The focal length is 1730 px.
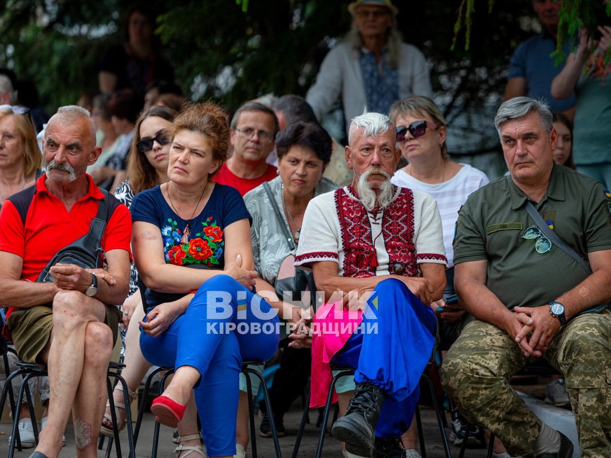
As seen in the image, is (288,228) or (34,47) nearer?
(288,228)

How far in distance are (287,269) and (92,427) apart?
7.93 feet

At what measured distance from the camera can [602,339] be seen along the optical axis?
773 centimetres

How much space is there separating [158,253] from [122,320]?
1.15 meters

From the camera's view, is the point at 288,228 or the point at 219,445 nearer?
the point at 219,445

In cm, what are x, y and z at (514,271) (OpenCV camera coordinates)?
(103, 21, 854)

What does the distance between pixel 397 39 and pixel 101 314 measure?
19.6 ft

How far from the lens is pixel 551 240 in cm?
850

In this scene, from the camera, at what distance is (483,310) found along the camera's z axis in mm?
8429

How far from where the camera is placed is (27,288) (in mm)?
7835

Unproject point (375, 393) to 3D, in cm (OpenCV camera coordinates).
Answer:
(30, 71, 749)

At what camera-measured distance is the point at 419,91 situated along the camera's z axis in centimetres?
1340

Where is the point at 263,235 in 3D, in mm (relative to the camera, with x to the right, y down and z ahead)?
(-247, 38, 10108)

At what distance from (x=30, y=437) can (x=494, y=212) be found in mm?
2857

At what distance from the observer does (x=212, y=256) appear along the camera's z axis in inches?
338

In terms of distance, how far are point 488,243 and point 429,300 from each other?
0.52m

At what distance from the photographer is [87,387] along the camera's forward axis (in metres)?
7.45

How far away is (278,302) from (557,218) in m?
1.58

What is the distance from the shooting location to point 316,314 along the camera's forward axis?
8.49 meters

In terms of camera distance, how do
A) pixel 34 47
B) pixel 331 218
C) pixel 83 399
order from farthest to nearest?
pixel 34 47
pixel 331 218
pixel 83 399

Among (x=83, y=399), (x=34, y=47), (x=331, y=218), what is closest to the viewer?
(x=83, y=399)

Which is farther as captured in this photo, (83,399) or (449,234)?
(449,234)

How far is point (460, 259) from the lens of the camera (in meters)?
8.83
